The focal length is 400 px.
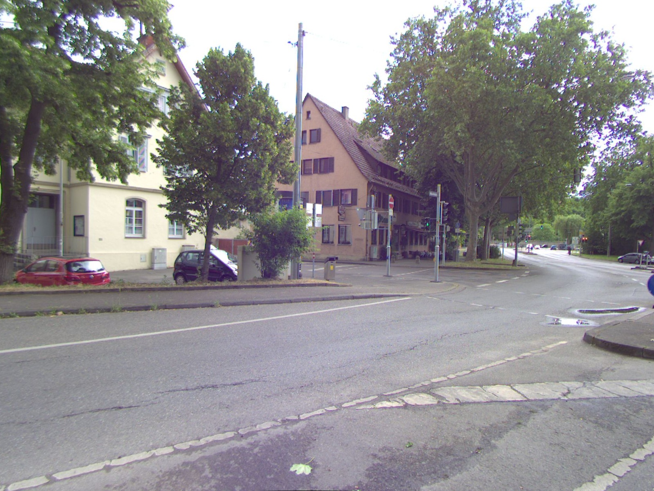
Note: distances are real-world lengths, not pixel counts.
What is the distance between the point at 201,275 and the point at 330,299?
15.0ft

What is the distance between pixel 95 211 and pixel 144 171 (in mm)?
3623

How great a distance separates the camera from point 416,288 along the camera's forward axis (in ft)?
44.6

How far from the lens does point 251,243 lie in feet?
41.7

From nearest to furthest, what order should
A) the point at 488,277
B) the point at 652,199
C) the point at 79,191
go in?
1. the point at 488,277
2. the point at 79,191
3. the point at 652,199

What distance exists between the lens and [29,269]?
1334 cm

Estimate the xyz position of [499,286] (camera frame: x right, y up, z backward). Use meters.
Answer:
(6.44, -1.48, -15.36)

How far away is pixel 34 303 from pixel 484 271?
71.9ft

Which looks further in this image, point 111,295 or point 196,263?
point 196,263

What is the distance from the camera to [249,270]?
14661 mm

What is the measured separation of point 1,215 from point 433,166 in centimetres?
3075

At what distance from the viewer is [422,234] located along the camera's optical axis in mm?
48348

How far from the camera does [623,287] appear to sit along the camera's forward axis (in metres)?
15.9

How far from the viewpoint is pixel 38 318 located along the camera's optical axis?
6938 mm

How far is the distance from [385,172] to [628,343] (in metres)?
34.5

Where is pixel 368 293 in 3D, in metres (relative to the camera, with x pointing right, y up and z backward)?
(1.20, -1.33, -11.72)

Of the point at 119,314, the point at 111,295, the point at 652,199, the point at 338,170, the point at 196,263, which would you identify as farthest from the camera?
the point at 652,199

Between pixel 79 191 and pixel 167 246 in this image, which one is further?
pixel 167 246

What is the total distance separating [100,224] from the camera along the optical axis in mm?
21217

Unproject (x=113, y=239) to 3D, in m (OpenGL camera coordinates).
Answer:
(-11.85, 0.29, -21.76)

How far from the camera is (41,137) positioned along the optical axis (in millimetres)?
12553

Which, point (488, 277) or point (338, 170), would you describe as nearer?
point (488, 277)

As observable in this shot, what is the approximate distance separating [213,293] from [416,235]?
128 feet
